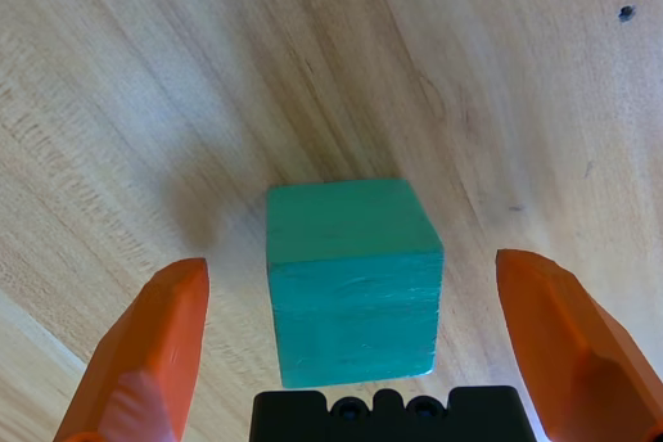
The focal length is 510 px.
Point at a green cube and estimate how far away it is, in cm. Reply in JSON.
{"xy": [352, 278], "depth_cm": 11.5}
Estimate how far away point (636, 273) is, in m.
0.17
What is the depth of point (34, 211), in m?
0.14
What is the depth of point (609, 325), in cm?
10.3
